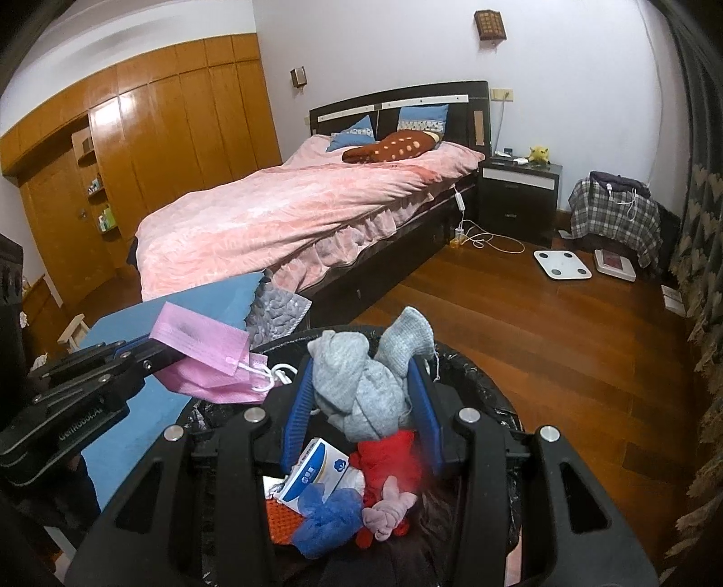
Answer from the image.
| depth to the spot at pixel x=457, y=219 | 152 centimetres |
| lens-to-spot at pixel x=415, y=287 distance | 127 centimetres |
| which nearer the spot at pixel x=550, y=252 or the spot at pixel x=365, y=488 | The spot at pixel x=365, y=488 |
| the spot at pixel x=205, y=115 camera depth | 234 centimetres |
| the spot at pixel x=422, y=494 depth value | 24 centimetres |
